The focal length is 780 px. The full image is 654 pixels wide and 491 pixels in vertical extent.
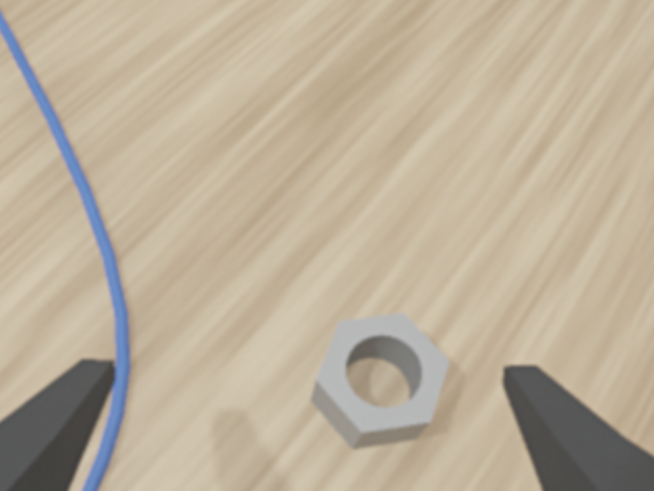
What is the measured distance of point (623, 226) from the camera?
261 millimetres

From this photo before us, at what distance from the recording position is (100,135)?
25.5 cm

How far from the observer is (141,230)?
239 millimetres

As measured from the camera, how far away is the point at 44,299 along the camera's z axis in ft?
0.731

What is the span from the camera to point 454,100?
11.06 inches

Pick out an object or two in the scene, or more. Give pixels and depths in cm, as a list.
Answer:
- nut [396, 351]: 21.8 cm

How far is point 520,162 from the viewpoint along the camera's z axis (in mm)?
270

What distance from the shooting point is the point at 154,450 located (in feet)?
0.670
